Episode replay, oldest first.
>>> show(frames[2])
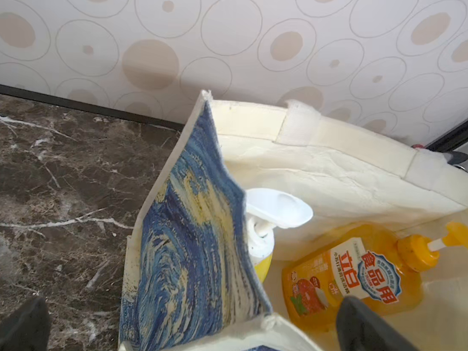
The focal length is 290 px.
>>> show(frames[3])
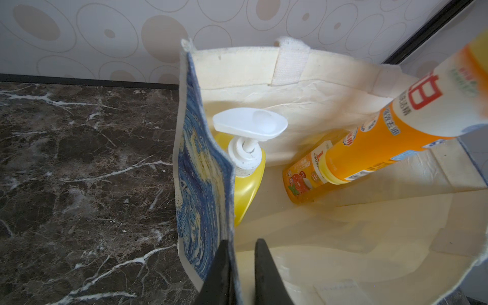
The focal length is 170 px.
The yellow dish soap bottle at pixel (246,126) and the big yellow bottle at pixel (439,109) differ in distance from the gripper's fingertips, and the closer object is the yellow dish soap bottle.
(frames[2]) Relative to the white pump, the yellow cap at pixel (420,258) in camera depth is farther.
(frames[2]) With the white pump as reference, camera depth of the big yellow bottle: farther.
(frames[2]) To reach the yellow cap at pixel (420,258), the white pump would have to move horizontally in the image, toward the right.
